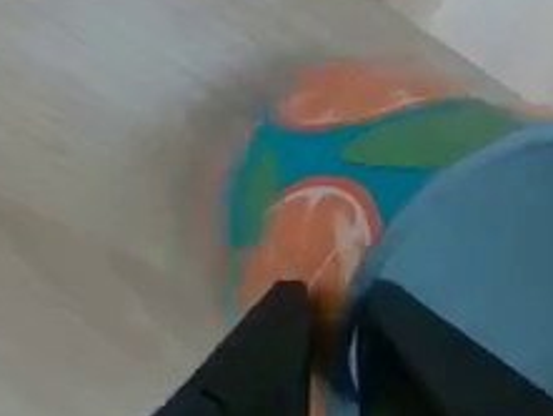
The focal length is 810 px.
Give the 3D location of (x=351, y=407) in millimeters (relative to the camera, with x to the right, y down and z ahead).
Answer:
(9, 25, 104)

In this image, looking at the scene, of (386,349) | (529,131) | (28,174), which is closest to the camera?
(386,349)

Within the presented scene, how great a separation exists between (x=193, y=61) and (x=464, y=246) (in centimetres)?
7.2

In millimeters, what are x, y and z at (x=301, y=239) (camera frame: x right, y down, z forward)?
(4, 5, 125)

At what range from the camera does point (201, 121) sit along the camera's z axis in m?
0.17

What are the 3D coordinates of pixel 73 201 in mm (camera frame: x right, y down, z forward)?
(-41, -1, 164)

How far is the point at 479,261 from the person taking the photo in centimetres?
13.2

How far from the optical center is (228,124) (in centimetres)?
17.5

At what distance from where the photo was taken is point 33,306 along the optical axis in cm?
16.4

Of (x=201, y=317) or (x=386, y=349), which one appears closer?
(x=386, y=349)

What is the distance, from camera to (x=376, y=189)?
0.393ft

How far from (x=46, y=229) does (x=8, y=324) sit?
0.02 m

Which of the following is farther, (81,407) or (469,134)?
(81,407)

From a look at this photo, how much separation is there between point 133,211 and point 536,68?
140 millimetres

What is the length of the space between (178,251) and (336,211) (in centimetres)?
6.1

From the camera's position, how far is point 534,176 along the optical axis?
0.13 m

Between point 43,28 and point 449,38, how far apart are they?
123 mm

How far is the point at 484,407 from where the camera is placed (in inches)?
2.77

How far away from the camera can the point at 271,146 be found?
0.505 feet

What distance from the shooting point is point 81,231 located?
166mm

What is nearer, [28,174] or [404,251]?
[404,251]

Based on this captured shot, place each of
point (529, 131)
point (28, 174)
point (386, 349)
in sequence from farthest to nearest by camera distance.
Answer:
point (28, 174), point (529, 131), point (386, 349)

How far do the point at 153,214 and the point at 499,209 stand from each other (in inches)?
2.91
